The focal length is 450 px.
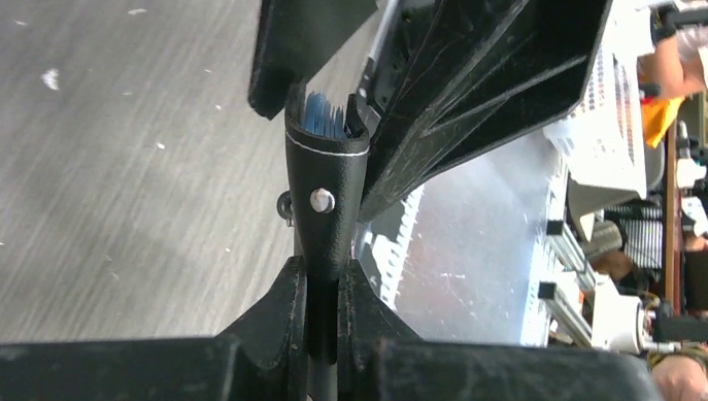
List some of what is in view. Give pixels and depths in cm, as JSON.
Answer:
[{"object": "card holder", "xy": [329, 172], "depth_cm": 10.9}]

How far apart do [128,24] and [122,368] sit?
0.26m

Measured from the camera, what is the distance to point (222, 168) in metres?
0.29

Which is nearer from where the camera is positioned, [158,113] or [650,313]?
[158,113]

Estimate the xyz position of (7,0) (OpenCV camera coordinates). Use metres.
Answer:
(-0.162, -0.094, 0.199)

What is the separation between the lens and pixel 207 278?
0.27 m

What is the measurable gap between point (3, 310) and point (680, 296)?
9.408 feet

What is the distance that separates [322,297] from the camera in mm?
124

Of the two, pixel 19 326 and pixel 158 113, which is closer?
pixel 19 326

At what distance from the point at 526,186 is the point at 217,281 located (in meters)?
0.57

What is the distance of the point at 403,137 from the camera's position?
121 millimetres

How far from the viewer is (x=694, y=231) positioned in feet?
8.95

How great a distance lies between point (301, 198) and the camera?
11.5 centimetres

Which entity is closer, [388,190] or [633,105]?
[388,190]

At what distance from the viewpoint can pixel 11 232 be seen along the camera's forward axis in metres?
0.20

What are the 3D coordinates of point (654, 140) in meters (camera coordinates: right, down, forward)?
(0.912, -0.181, 1.401)

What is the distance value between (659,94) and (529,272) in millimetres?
1077

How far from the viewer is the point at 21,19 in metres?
0.20
